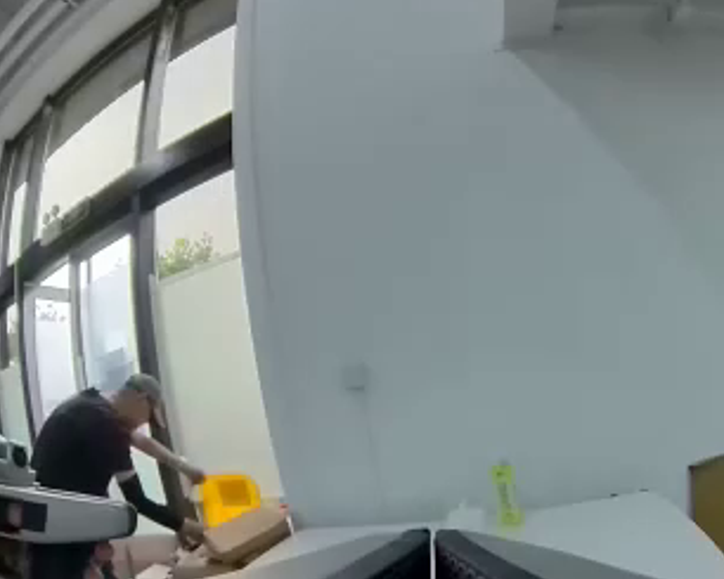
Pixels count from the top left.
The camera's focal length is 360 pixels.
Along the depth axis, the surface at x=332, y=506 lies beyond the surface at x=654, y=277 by 0.212 m.
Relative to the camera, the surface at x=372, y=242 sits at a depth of 1.238 m.
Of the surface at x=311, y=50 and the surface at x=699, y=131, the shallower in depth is the surface at x=699, y=131.
